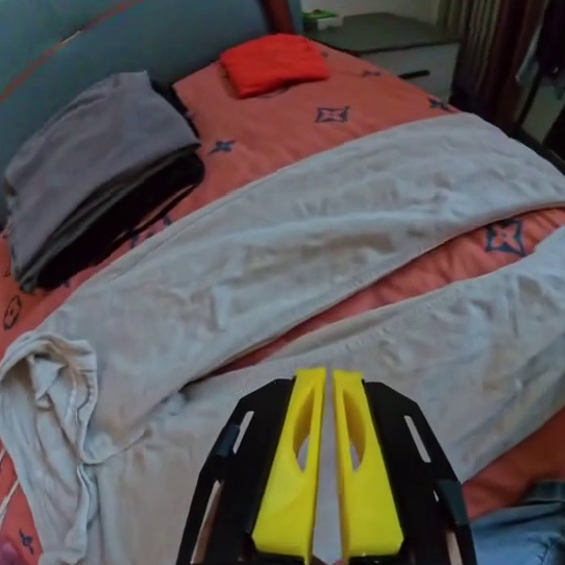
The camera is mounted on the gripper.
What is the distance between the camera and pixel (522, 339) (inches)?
10.0 inches
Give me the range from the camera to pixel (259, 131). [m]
0.586 meters
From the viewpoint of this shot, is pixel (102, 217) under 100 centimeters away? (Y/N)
Y
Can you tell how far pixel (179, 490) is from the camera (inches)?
10.5 inches
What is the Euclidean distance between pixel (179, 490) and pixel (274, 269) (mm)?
293 millimeters
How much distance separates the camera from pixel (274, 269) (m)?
0.378 meters
